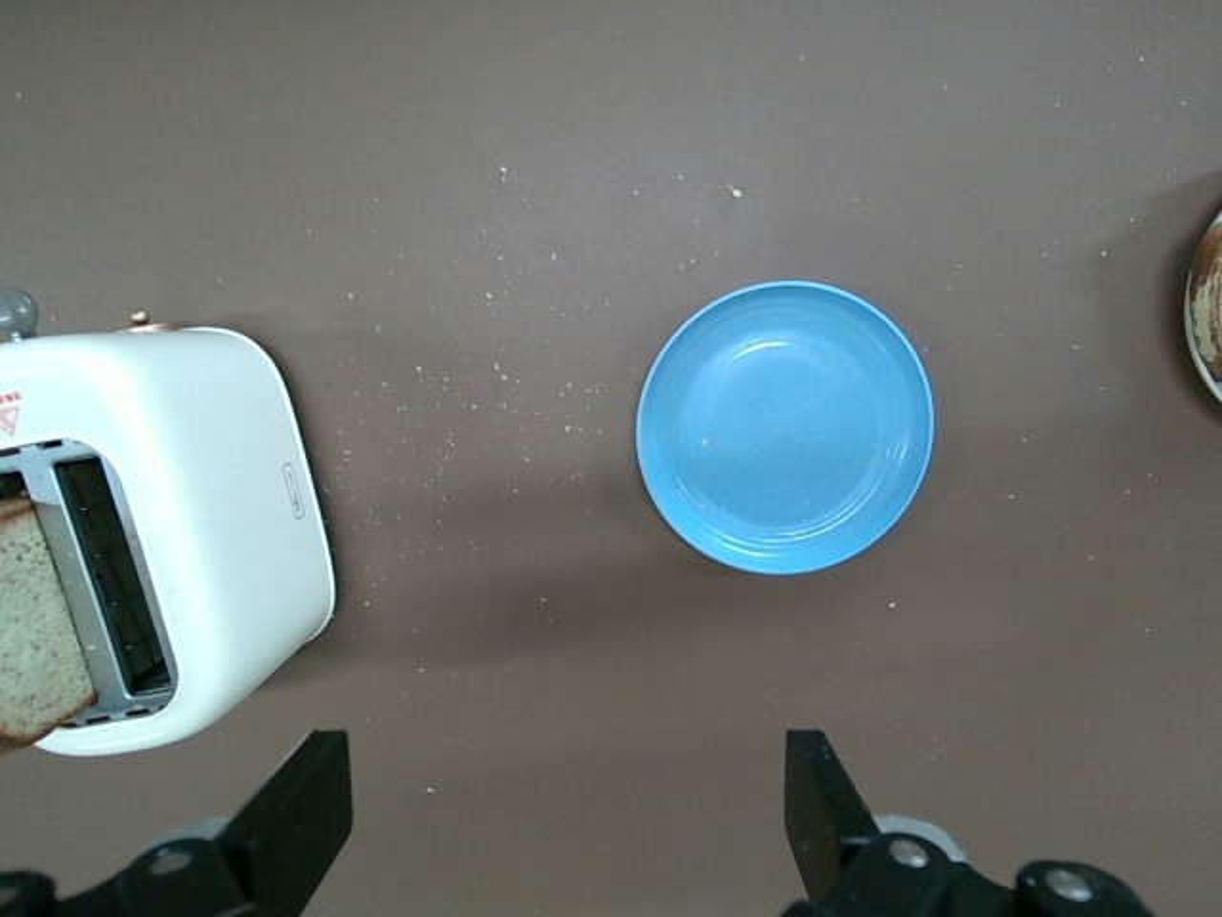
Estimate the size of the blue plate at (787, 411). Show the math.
True span ≈ 19.7 cm
Edge pixels: (680, 533), (890, 322)
Apparent span = √((890 − 680)² + (533 − 322)²) = 298 px
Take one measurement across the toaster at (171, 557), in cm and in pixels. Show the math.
True span ≈ 22.2 cm
Edge pixels: (138, 328), (196, 731)
Apparent span = √((196 − 138)² + (731 − 328)²) = 407 px
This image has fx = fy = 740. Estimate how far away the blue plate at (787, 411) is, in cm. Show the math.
Depth = focal length × true span / apparent span = 740 × 19.7 / 298 = 48.9 cm
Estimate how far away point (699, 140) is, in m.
0.483
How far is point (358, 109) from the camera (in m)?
0.481
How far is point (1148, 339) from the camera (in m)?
0.504
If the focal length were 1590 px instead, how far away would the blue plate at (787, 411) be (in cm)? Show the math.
Depth = focal length × true span / apparent span = 1590 × 19.7 / 298 = 105.1 cm
